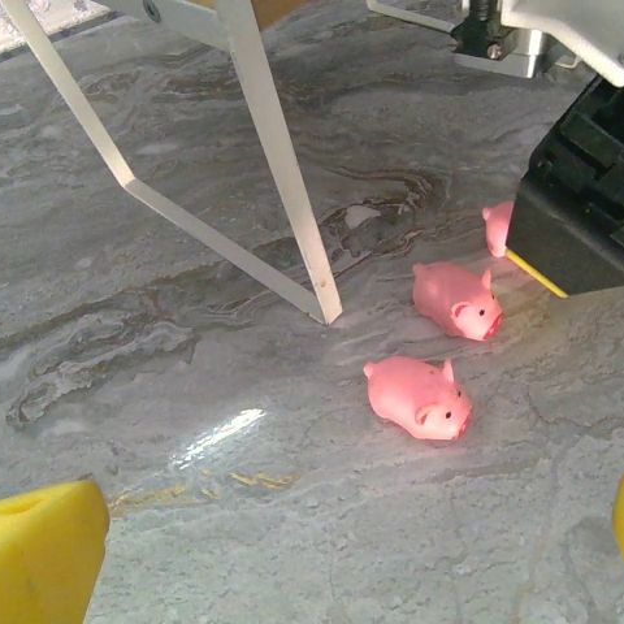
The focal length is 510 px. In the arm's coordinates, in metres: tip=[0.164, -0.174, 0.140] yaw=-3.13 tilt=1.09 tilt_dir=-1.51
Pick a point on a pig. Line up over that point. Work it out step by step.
Pig: pixel (415, 395)
Spot straight below the gripper: (391, 602)
Offset right in the picture ≈ 0.015 m
Offset up in the picture ≈ 0.074 m
Picture right, in the arm's axes = (cos(yaw), sin(yaw)) = (cos(-3.13), sin(-3.13)) = (-1.000, -0.012)
Picture up, in the arm's axes = (-sin(yaw), cos(yaw)) = (0.012, -1.000)
Move = offset right × picture right + offset up × picture up = 0.015 × (-1.000, -0.012) + 0.074 × (0.012, -1.000) = (-0.014, -0.074) m
New position = tip + move = (0.164, -0.174) + (-0.014, -0.074) = (0.150, -0.248) m
Length of the move = √((-0.014)² + (-0.074)²) = 0.075 m
Lined up before the move (within 0.02 m)? 0.075 ≥ 0.02, so no
